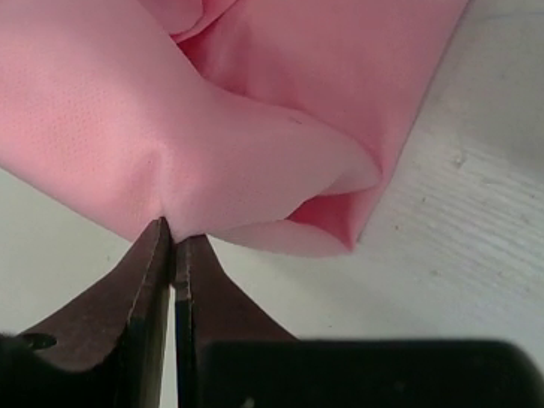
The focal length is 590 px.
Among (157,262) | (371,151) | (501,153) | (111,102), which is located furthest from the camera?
(371,151)

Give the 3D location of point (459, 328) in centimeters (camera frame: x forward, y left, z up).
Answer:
(25.7, -7.7, -5.1)

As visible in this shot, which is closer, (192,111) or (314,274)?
(192,111)

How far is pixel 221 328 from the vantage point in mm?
82

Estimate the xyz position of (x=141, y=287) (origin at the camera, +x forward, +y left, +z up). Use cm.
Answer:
(9.8, 2.2, -1.4)

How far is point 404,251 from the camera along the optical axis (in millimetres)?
261

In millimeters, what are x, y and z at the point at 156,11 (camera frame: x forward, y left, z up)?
(281, 57, 96)

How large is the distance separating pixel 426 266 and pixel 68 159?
0.163 metres

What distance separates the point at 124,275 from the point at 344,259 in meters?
0.183

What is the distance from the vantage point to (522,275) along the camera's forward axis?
9.40 inches

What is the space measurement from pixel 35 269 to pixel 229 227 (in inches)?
12.08

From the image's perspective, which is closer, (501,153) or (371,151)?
(501,153)

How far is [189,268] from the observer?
0.109 meters

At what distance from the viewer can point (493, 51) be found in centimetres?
22.3

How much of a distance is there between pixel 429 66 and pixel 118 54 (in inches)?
5.12

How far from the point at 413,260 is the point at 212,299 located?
0.588 feet

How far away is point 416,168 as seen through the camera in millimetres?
249

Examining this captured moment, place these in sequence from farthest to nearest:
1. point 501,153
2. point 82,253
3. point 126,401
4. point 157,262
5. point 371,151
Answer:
point 82,253 → point 371,151 → point 501,153 → point 157,262 → point 126,401

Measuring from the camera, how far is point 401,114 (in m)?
0.244

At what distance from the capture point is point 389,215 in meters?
0.260

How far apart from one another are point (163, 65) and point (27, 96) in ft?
0.129

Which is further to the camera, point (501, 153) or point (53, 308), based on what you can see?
point (53, 308)

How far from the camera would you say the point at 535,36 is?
0.215m
